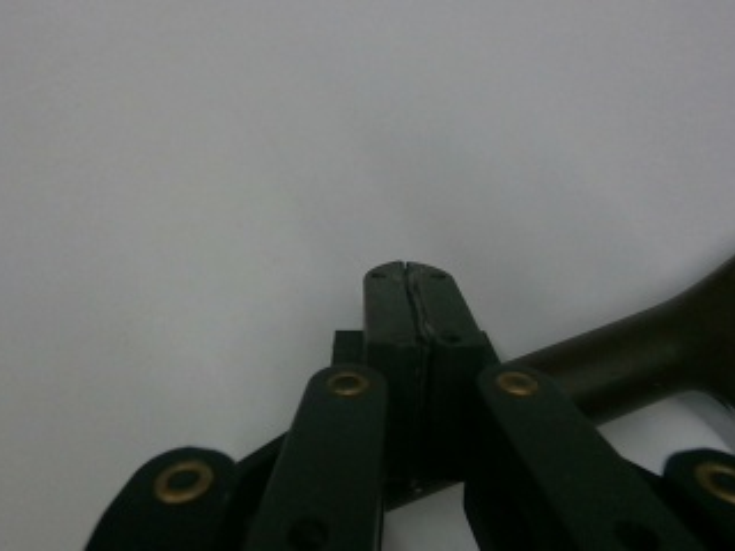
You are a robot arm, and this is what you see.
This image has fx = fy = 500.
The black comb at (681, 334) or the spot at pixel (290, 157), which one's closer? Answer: Should be the black comb at (681, 334).
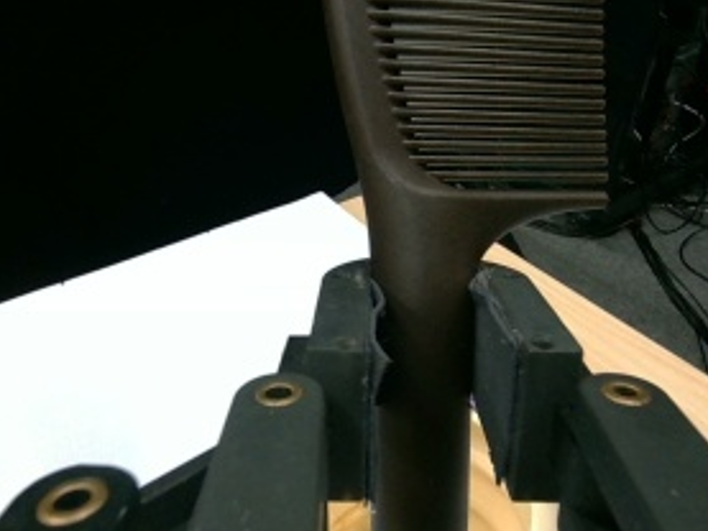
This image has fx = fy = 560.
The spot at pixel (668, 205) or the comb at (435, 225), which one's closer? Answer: Should be the comb at (435, 225).
